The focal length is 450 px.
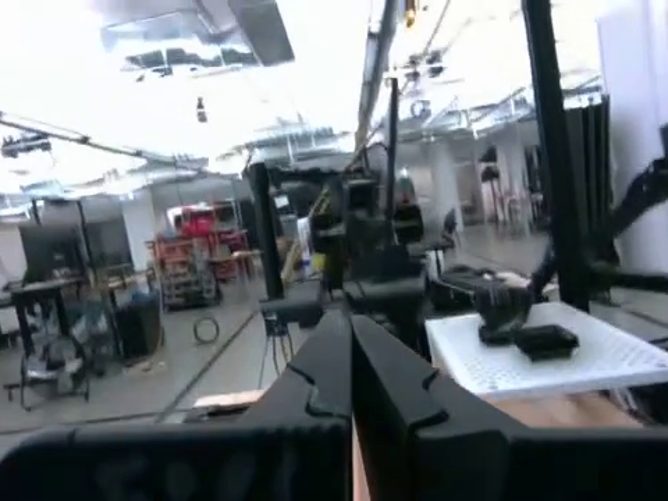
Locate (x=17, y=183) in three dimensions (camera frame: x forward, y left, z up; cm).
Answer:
(394.8, 289.1, 61.7)

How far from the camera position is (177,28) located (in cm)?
293.6

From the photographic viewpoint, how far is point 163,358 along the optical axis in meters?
3.490

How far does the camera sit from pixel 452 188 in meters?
3.848

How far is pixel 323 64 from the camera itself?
3.571 meters

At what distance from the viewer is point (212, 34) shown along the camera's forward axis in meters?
3.049

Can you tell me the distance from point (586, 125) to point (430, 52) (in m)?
1.330

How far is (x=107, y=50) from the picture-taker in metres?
2.978

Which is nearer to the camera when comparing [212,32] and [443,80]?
[212,32]

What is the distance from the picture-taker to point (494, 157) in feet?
12.496

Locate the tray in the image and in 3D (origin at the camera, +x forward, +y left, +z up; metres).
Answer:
(600,365), at (0.486, -0.282, -0.122)

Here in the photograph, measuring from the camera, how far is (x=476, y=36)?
368.8 cm

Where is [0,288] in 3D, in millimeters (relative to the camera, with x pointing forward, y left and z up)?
(3953, 3061, -352)

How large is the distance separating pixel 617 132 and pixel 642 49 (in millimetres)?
576

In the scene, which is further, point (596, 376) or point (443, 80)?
point (443, 80)

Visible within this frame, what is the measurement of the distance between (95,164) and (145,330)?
1654 mm

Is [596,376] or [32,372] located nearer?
[596,376]

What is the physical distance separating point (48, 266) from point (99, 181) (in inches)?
37.08
